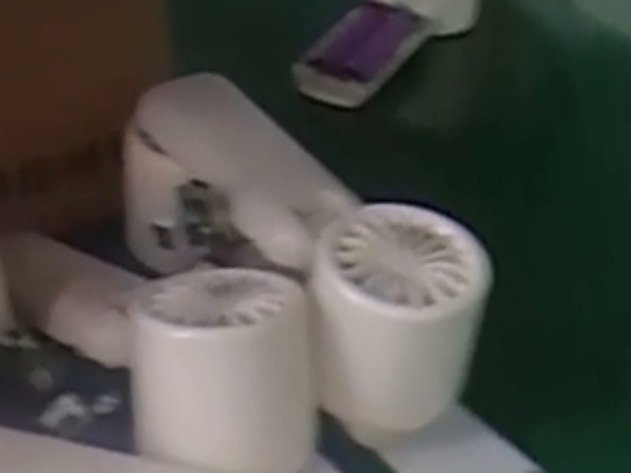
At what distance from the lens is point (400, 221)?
0.401 meters

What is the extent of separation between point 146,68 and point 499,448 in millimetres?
196

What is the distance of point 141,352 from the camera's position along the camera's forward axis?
364mm

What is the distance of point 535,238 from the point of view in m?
1.231

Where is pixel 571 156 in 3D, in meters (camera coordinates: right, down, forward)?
(0.240, -0.075, 1.163)

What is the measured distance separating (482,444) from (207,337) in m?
0.113

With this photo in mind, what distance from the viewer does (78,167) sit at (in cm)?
46.5

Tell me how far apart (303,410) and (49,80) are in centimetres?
17.1

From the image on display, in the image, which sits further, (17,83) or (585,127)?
(585,127)

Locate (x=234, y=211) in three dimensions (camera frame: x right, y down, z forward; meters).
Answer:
(-0.028, -0.009, 0.427)

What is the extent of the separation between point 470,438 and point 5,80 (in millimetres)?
215

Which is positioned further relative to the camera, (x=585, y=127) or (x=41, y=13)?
(x=585, y=127)

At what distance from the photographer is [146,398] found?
0.367m

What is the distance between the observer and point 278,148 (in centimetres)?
45.8

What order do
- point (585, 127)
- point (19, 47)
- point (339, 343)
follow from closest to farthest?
1. point (339, 343)
2. point (19, 47)
3. point (585, 127)

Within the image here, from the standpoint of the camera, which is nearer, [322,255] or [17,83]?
[322,255]

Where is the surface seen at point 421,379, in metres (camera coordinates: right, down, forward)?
(0.034, 0.046, 0.400)

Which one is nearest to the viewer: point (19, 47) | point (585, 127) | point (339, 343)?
point (339, 343)

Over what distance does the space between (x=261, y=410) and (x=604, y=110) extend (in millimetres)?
806

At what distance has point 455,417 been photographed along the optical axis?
0.423 metres

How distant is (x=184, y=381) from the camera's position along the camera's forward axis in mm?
364

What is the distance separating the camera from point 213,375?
0.364 m

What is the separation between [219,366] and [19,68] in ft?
0.510
